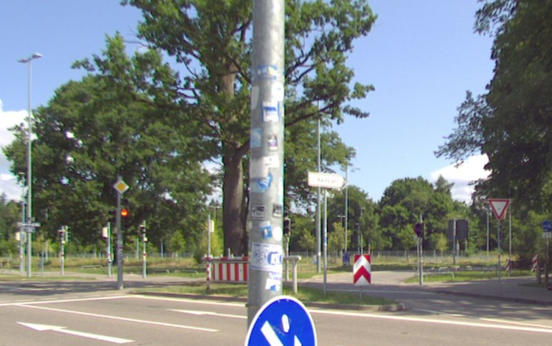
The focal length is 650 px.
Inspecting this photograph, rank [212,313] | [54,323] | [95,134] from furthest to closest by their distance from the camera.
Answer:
1. [95,134]
2. [212,313]
3. [54,323]

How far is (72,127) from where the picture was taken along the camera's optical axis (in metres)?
72.1

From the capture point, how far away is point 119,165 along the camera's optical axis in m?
71.0

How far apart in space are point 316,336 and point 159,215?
201 feet

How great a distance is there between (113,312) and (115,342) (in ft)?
21.0

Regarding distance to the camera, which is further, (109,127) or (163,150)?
(163,150)

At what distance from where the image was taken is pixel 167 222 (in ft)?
233

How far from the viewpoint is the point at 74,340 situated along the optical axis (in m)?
11.9

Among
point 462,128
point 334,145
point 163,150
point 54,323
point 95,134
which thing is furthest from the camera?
point 163,150

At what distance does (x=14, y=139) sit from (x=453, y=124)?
58.6 m

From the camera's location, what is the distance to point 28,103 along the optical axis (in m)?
40.4

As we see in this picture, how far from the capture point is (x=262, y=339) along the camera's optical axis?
35.8 feet

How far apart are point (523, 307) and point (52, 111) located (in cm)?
6243

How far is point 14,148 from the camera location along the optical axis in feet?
238

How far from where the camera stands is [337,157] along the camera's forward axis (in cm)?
4875

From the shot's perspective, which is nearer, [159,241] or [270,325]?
[270,325]

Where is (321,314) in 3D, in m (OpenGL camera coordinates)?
(1.07, -3.19, -15.06)

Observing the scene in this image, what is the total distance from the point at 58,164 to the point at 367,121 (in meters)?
47.0

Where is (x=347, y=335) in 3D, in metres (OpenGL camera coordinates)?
(1.23, -2.73, -11.12)

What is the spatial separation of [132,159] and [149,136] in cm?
281

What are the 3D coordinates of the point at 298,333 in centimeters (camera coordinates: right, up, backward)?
(39, -279, -1159)

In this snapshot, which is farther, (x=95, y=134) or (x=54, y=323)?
(x=95, y=134)

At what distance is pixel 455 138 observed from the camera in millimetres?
25590
